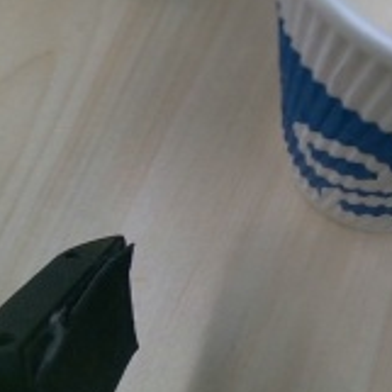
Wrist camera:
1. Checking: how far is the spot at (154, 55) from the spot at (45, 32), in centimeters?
3.8
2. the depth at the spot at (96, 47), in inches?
7.4
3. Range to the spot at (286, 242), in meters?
0.156
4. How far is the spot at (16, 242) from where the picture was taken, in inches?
6.4
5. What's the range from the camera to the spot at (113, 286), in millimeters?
88
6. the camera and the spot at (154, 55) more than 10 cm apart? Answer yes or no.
yes
